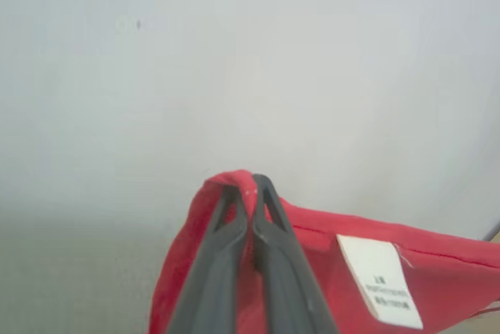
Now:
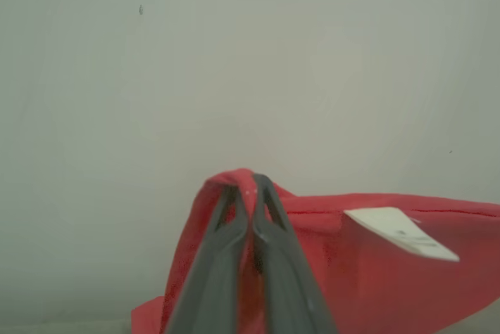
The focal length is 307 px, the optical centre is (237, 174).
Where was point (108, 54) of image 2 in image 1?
[108, 52]
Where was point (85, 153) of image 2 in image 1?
[87, 118]
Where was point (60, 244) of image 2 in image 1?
[65, 179]
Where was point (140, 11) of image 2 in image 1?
[133, 23]
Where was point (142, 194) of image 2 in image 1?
[126, 151]
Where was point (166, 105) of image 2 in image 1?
[148, 90]
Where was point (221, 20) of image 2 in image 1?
[192, 33]
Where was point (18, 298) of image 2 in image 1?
[33, 214]
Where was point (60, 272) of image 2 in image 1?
[64, 199]
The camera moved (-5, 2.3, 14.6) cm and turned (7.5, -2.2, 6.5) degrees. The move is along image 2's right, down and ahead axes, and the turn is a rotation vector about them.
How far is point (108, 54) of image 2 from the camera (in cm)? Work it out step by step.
In image 1: (108, 52)
Lens distortion: small
Corrected for the turn = (108, 52) rotated by (-7.5, 2.2, -6.5) degrees = (116, 112)
Parallax in y = 112 − 54 = 58 px
Pixels from centre = 112 − 174 = -62 px
Depth = (focal length × move down − pixels from centre × move ahead) / parallax = (307 × 2.3 − (-62) × 14.6) / 58 = (706.1 − (-905.2)) / 58 = 1611.3 / 58 = 27.8 cm
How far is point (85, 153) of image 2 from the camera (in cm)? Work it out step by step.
In image 1: (87, 118)
Lens distortion: small
Corrected for the turn = (87, 118) rotated by (-7.5, 2.2, -6.5) degrees = (100, 175)
Parallax in y = 175 − 153 = 22 px
Pixels from centre = 175 − 174 = 1 px
Depth = (focal length × move down − pixels from centre × move ahead) / parallax = (307 × 2.3 − 1 × 14.6) / 22 = (706.1 − 14.6) / 22 = 691.5 / 22 = 31.4 cm
